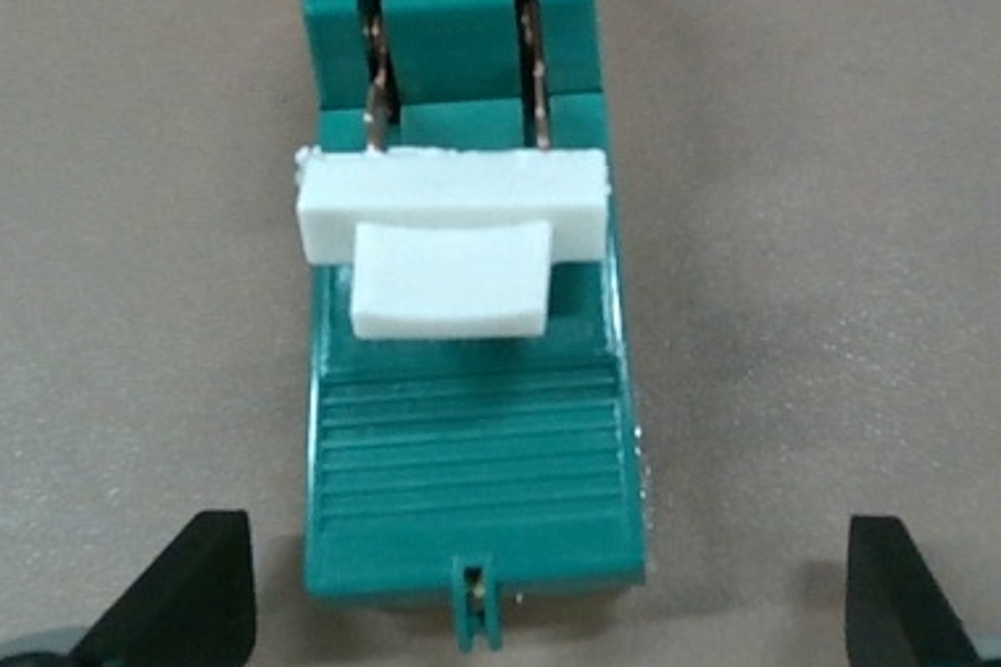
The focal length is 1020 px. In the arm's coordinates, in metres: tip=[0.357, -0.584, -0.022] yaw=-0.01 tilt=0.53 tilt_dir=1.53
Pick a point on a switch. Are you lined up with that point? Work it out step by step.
Switch: at (470, 444)
Where the gripper would land: (550, 574)
Error right in the image ≈ -0.008 m
Error up in the image ≈ 0.013 m
Image right, in the arm's axes = (cos(yaw), sin(yaw)) = (cos(-0.01), sin(-0.01)) = (1.000, -0.010)
Image up, in the arm's axes = (-sin(yaw), cos(yaw)) = (0.010, 1.000)
Move = error right × image right + error up × image up = -0.008 × (1.000, -0.010) + 0.013 × (0.010, 1.000) = (-0.008, 0.013) m
New position = tip + move = (0.357, -0.584) + (-0.008, 0.013) = (0.349, -0.571) m
Distance to move = √((-0.008)² + 0.013²) = 0.015 m
Lined up (within 0.02 m)? 0.015 < 0.02, so yes
